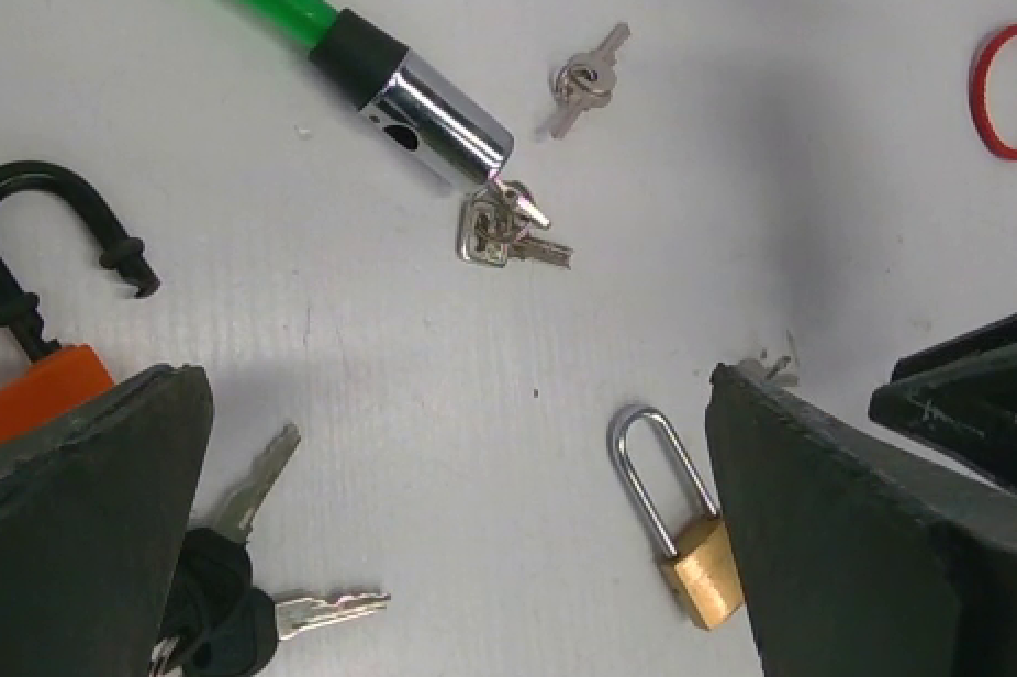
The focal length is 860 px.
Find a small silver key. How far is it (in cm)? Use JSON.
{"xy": [302, 614], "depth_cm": 21.4}
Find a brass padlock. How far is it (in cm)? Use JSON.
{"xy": [701, 570], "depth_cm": 27.2}
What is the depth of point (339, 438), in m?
0.23
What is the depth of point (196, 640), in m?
0.19
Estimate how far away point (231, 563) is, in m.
0.20
